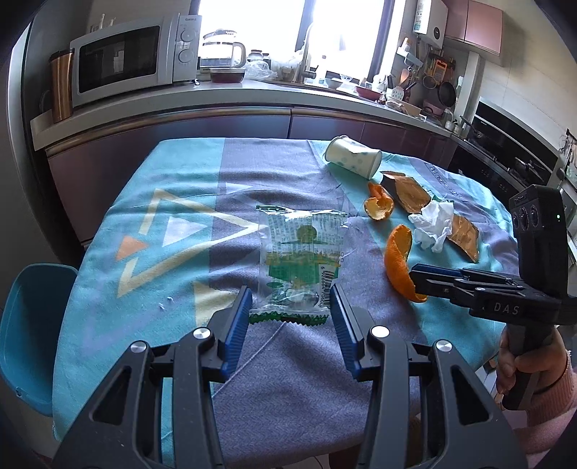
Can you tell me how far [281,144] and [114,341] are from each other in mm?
392

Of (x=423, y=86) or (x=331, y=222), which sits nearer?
(x=331, y=222)

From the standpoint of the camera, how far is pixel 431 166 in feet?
1.615

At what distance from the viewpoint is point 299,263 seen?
12.1cm

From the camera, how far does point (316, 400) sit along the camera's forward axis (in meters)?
0.108

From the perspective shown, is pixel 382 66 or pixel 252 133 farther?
pixel 382 66

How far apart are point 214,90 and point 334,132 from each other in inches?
17.61

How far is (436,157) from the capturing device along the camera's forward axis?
4.179 feet

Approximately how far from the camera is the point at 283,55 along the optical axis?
826 millimetres

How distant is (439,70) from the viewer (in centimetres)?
125.8

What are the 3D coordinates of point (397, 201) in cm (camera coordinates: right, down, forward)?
(16.5, -4.9, 31.4)

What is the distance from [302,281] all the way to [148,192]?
0.219 meters

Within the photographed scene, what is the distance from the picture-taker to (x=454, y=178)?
1.650 feet

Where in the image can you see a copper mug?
(61, 87)

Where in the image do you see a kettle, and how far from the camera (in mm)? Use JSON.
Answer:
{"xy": [222, 49], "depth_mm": 666}

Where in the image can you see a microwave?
[126, 65]

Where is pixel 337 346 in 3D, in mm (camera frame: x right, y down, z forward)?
(33, 79, 140)

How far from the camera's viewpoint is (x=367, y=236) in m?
0.236

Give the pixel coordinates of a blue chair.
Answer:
(29, 332)

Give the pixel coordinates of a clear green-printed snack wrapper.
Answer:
(301, 260)

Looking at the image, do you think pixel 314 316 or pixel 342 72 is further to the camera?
pixel 342 72

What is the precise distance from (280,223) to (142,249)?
5.24 inches
